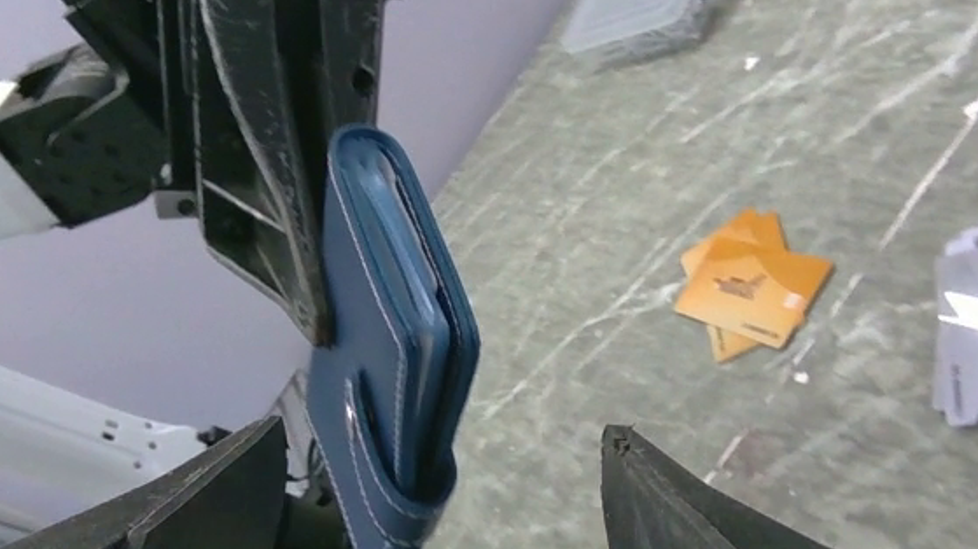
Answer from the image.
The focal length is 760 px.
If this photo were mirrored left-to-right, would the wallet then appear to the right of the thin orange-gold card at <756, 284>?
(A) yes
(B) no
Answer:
(A)
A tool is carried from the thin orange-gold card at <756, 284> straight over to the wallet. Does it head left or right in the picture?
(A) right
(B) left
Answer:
(B)
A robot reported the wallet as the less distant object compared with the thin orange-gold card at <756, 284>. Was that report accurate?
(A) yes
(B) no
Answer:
(A)
